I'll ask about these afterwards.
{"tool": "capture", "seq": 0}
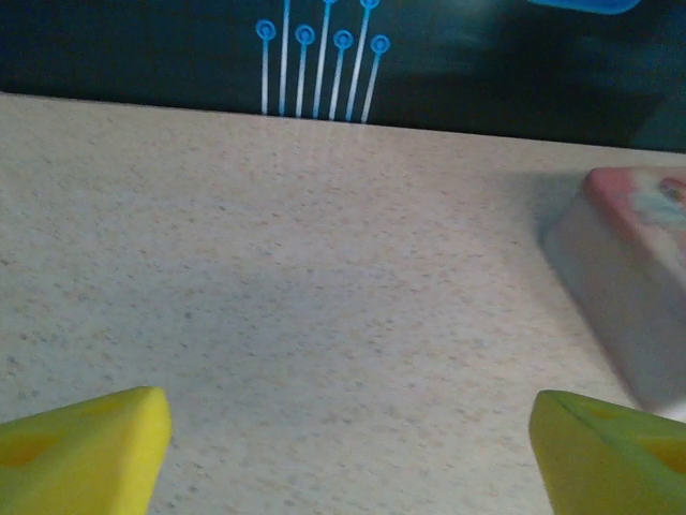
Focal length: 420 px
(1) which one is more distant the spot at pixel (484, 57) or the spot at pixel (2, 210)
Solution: The spot at pixel (484, 57)
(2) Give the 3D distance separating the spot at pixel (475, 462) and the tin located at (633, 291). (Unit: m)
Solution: Roughly 0.168 m
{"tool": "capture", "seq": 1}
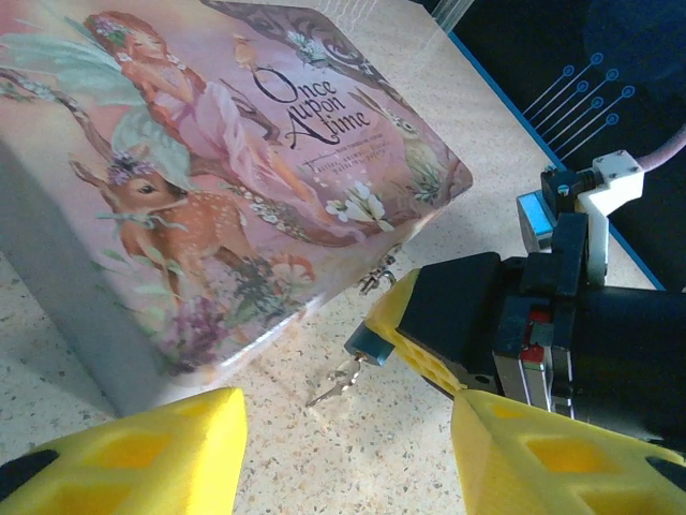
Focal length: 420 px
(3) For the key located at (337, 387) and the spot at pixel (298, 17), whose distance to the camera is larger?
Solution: The spot at pixel (298, 17)
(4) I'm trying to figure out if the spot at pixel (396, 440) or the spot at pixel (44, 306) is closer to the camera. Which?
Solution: The spot at pixel (44, 306)
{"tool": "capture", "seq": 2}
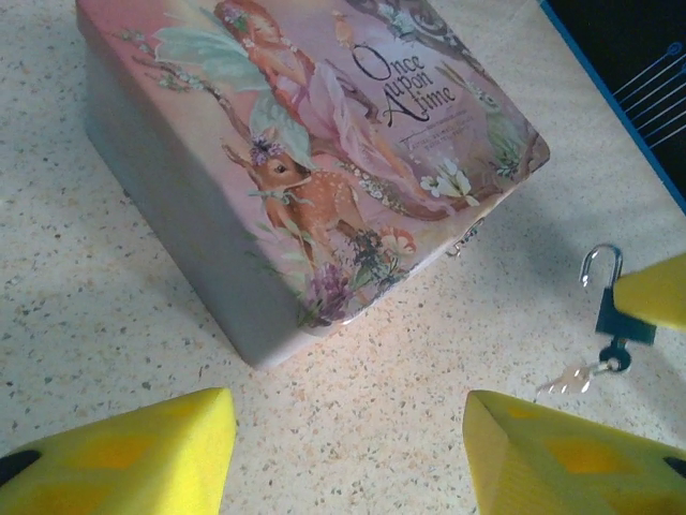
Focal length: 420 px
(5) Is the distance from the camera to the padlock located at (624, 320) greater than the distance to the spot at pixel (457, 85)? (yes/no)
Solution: No
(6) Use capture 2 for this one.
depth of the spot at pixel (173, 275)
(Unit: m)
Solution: Roughly 0.221 m
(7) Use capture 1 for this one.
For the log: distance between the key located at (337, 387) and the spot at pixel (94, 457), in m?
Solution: Roughly 0.182 m
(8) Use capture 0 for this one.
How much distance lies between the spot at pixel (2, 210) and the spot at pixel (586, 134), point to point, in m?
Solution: Roughly 0.621 m
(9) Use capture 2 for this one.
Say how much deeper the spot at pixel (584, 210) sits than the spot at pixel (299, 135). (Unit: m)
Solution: Roughly 0.275 m
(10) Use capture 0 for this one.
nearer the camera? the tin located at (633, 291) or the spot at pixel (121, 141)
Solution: The tin located at (633, 291)
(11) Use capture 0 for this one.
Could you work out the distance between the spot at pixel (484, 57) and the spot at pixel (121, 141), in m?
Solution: Roughly 0.377 m
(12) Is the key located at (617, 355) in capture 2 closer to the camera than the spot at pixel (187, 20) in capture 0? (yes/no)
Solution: Yes
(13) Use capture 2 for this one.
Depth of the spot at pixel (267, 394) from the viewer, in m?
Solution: Roughly 0.216 m
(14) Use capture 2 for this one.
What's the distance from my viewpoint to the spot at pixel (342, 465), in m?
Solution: Roughly 0.218 m
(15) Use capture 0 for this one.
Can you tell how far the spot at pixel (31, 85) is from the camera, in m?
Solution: Roughly 0.427 m
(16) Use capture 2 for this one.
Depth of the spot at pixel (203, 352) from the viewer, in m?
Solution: Roughly 0.211 m
